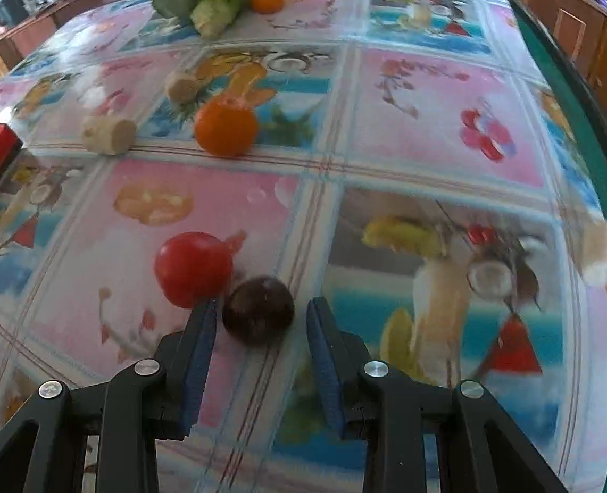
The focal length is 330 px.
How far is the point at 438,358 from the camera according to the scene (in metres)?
0.12

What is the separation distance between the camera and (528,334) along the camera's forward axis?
0.12 m

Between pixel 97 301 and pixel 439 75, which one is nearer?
pixel 97 301

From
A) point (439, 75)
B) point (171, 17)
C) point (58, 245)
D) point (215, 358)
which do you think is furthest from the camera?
point (171, 17)

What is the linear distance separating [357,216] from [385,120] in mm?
72

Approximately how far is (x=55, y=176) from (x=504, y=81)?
0.35 metres

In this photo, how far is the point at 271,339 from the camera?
126 millimetres

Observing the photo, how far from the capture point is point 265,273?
0.14 meters

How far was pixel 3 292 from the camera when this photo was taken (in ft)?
0.46

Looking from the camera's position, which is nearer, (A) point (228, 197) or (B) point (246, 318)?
(B) point (246, 318)

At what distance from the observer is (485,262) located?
0.441ft

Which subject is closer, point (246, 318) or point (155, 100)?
point (246, 318)

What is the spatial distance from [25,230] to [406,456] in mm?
241

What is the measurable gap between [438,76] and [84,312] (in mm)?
273

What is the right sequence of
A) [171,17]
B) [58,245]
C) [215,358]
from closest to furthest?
[215,358]
[58,245]
[171,17]

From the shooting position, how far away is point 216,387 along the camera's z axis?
118mm

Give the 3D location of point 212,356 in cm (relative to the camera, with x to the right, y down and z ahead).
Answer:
(-3.6, 4.5, 12.4)

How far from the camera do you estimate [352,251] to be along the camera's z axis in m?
0.14

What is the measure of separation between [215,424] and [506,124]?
0.23 meters

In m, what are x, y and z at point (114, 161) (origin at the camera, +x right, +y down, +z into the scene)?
(-0.123, -0.055, 0.184)

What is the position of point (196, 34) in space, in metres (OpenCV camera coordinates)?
(-0.105, -0.220, 0.274)

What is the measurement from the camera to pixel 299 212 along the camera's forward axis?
6.08 inches

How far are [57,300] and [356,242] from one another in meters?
0.16
